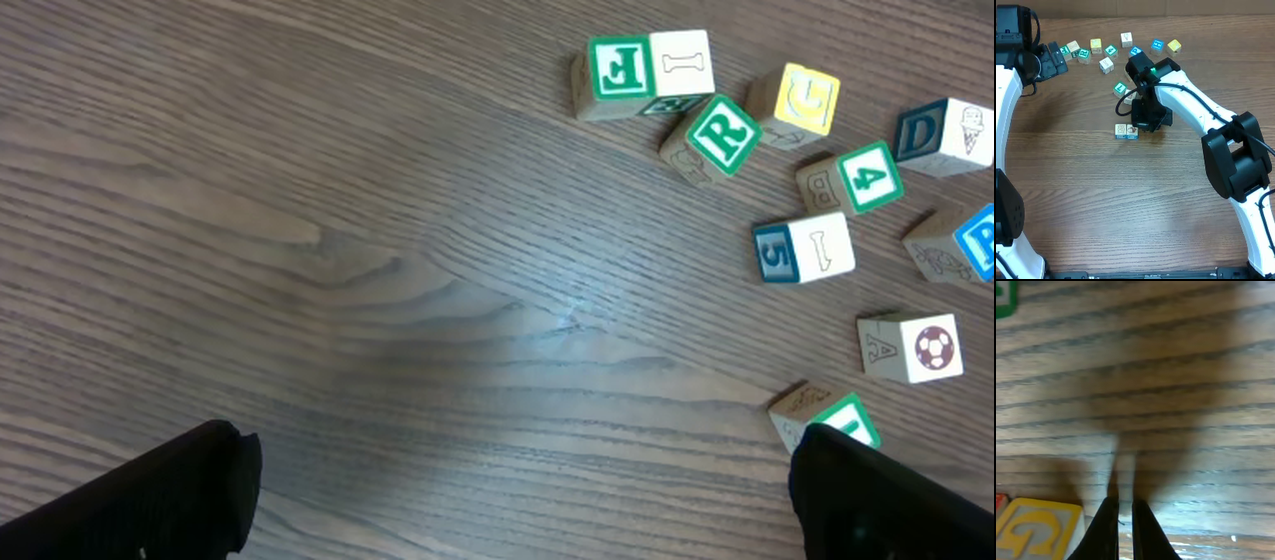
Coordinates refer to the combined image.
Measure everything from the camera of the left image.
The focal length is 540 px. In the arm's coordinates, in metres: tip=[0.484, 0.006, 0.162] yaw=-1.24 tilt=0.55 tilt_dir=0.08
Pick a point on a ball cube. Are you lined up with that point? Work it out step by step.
Ball cube: pixel (931, 348)
Going straight down, the gripper lands at: (451, 358)
Error right in the picture ≈ 0.231 m
Error up in the picture ≈ 0.007 m
Picture right, in the arm's axes = (cos(yaw), sin(yaw)) = (cos(-1.24), sin(-1.24)) = (0.325, -0.946)
Picture up, in the arm's axes = (-sin(yaw), cos(yaw)) = (0.946, 0.325)
Move = error right × picture right + error up × picture up = 0.231 × (0.325, -0.946) + 0.007 × (0.946, 0.325) = (0.082, -0.216) m
New position = tip + move = (0.484, 0.006) + (0.082, -0.216) = (0.566, -0.210) m
Distance to move = √(0.082² + (-0.216)²) = 0.231 m
Lined up (within 0.02 m)? 0.231 ≥ 0.02, so no
